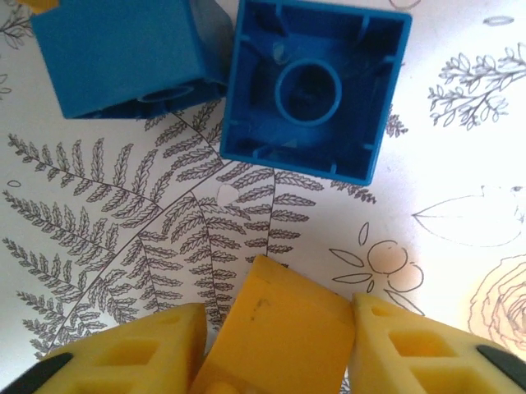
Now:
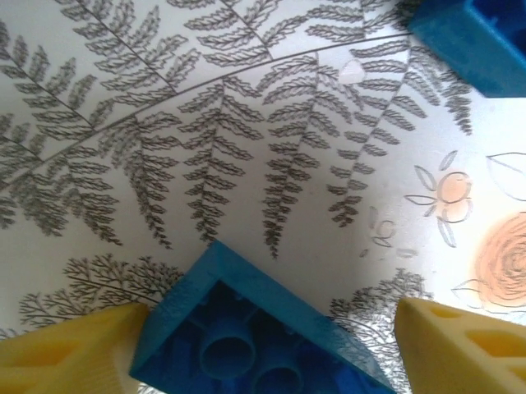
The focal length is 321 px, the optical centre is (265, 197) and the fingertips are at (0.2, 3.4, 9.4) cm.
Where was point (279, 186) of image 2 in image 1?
[212, 299]
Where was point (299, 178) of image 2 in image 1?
[225, 289]
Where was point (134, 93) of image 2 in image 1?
[93, 263]
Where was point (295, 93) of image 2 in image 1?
[190, 227]
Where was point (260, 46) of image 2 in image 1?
[151, 204]
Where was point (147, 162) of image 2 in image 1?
[118, 303]
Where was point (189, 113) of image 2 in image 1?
[128, 265]
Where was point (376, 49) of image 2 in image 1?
[238, 168]
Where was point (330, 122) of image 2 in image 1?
[228, 239]
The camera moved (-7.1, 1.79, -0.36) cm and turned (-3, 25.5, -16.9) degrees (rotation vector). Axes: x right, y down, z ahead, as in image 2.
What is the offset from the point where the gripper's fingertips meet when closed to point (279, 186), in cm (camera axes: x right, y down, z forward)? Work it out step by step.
Match in image 1: (212, 299)
Lens distortion: small
Corrected for the turn = (212, 299) rotated by (3, -25.5, 16.9) degrees = (12, 253)
Disparity in x = 12 - 279 = -267 px
Pixels from centre = 12 - 265 = -253 px
Depth = (focal length * move right - pixels from centre * move ahead) / disparity = (321 * (-7.1) - (-253) * (-0.36)) / (-267) = (-2279.1 - 91.08) / (-267) = -2370.18 / (-267) = 8.9 cm
Right of the camera = (x - centre x) * depth / focal length = (279 - 265) * 8.9 / 321 = 0.4 cm
Down from the camera = (y - centre y) * depth / focal length = (186 - 197) * 8.9 / 321 = -0.3 cm
From the fingertips = (right, down, depth) - fingertips = (0.4, -0.3, 8.9) - (0.2, 3.4, 9.4) = (0.2, -3.7, -0.5) cm
Between the fingers? no
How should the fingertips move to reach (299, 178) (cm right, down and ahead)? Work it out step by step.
Match in image 1: (225, 289)
Lens distortion: small
Corrected for the turn = (225, 289) rotated by (3, -25.5, 16.9) degrees = (34, 245)
Disparity in x = 34 - 299 = -265 px
Pixels from centre = 34 - 265 = -231 px
Depth = (focal length * move right - pixels from centre * move ahead) / disparity = (321 * (-7.1) - (-231) * (-0.36)) / (-265) = (-2279.1 - 83.16) / (-265) = -2362.26 / (-265) = 8.9 cm
Right of the camera = (x - centre x) * depth / focal length = (299 - 265) * 8.9 / 321 = 0.9 cm
Down from the camera = (y - centre y) * depth / focal length = (178 - 197) * 8.9 / 321 = -0.5 cm
From the fingertips = (right, down, depth) - fingertips = (0.9, -0.5, 8.9) - (0.2, 3.4, 9.4) = (0.7, -3.9, -0.5) cm
Between the fingers? no
